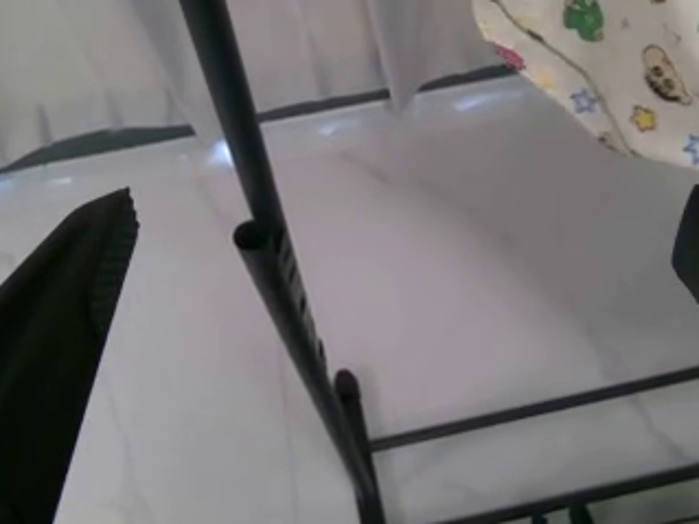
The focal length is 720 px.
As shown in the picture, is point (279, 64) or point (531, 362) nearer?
point (531, 362)

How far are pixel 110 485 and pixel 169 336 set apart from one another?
0.876ft

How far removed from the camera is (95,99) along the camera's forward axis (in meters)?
1.428

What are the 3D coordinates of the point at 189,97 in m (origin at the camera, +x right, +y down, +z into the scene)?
(-0.312, -0.323, 1.388)

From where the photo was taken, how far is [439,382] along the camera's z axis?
1207mm

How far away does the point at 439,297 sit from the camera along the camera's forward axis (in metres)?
1.281

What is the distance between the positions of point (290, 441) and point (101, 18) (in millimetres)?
803

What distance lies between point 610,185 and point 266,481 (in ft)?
2.720

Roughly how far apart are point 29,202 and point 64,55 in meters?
0.325

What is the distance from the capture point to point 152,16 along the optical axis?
1.246 meters

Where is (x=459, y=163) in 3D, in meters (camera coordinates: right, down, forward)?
(0.220, -0.197, 1.415)

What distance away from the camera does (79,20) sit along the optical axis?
1.245 meters

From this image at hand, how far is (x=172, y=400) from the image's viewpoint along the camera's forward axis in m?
1.233

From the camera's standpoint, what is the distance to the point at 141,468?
1180 mm

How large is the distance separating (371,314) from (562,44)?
77.3 centimetres

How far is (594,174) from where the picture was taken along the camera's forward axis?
4.511ft

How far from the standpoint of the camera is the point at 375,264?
52.15 inches

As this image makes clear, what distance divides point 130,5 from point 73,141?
1.285 feet

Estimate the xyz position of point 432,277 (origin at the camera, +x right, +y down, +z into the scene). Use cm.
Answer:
(15.3, 2.7, 130.1)

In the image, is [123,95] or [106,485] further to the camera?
[123,95]

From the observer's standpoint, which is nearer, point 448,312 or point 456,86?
point 448,312
